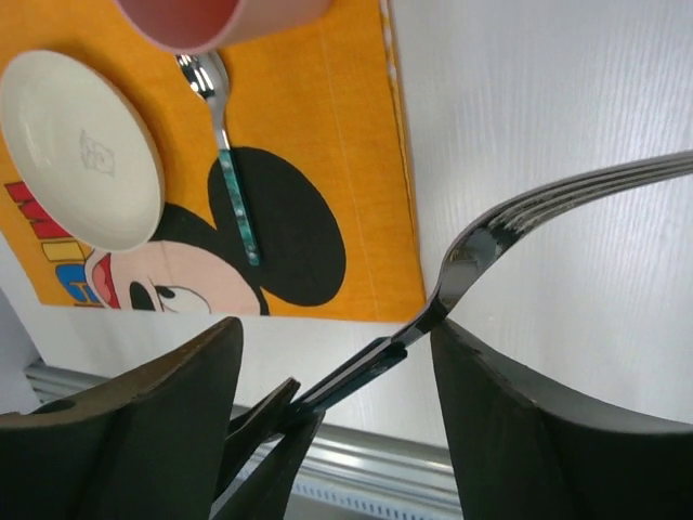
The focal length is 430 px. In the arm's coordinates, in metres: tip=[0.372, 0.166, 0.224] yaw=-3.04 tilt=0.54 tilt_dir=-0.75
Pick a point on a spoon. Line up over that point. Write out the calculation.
Spoon: at (206, 73)
Going straight down, the gripper lands at: (439, 175)
Offset right in the image ≈ -0.185 m
Offset up in the image ≈ 0.066 m
Image right, in the arm's axes = (cos(yaw), sin(yaw)) = (cos(-3.04), sin(-3.04)) = (-0.995, -0.101)
Image up, in the arm's axes = (-sin(yaw), cos(yaw)) = (0.101, -0.995)
Move = offset right × image right + offset up × image up = -0.185 × (-0.995, -0.101) + 0.066 × (0.101, -0.995) = (0.191, -0.047) m
Goal = tip + move = (0.372, 0.166) + (0.191, -0.047) = (0.563, 0.119) m
Distance to move = √(0.191² + (-0.047)²) = 0.197 m
Lined up before moving (within 0.02 m)? 0.197 ≥ 0.02, so no
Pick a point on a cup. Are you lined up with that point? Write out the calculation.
Cup: at (179, 26)
Going straight down, the gripper lands at: (439, 175)
Offset right in the image ≈ -0.129 m
Offset up in the image ≈ 0.095 m
Image right, in the arm's axes = (cos(yaw), sin(yaw)) = (cos(-3.04), sin(-3.04)) = (-0.995, -0.101)
Image up, in the arm's axes = (-sin(yaw), cos(yaw)) = (0.101, -0.995)
Move = offset right × image right + offset up × image up = -0.129 × (-0.995, -0.101) + 0.095 × (0.101, -0.995) = (0.138, -0.081) m
Goal = tip + move = (0.372, 0.166) + (0.138, -0.081) = (0.510, 0.085) m
Distance to move = √(0.138² + (-0.081)²) = 0.160 m
Lined up (within 0.02 m)? 0.160 ≥ 0.02, so no
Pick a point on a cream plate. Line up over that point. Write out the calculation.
Cream plate: at (82, 152)
Going straight down, the gripper lands at: (439, 175)
Offset right in the image ≈ -0.367 m
Offset up in the image ≈ -0.015 m (measured parallel to the ground, though from here the point appears above the landing spot)
Image right, in the arm's axes = (cos(yaw), sin(yaw)) = (cos(-3.04), sin(-3.04)) = (-0.995, -0.101)
Image up, in the arm's axes = (-sin(yaw), cos(yaw)) = (0.101, -0.995)
Move = offset right × image right + offset up × image up = -0.367 × (-0.995, -0.101) + (-0.015) × (0.101, -0.995) = (0.364, 0.052) m
Goal = tip + move = (0.372, 0.166) + (0.364, 0.052) = (0.736, 0.218) m
Distance to move = √(0.364² + 0.052²) = 0.368 m
Lined up before moving (within 0.02 m)? 0.368 ≥ 0.02, so no
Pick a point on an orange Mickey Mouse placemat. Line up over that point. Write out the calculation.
Orange Mickey Mouse placemat: at (314, 116)
Going straight down, the gripper lands at: (439, 175)
Offset right in the image ≈ -0.101 m
Offset up in the image ≈ 0.036 m
Image right, in the arm's axes = (cos(yaw), sin(yaw)) = (cos(-3.04), sin(-3.04)) = (-0.995, -0.101)
Image up, in the arm's axes = (-sin(yaw), cos(yaw)) = (0.101, -0.995)
Move = offset right × image right + offset up × image up = -0.101 × (-0.995, -0.101) + 0.036 × (0.101, -0.995) = (0.104, -0.026) m
Goal = tip + move = (0.372, 0.166) + (0.104, -0.026) = (0.476, 0.140) m
Distance to move = √(0.104² + (-0.026)²) = 0.107 m
Lined up before moving (within 0.02 m)? 0.107 ≥ 0.02, so no
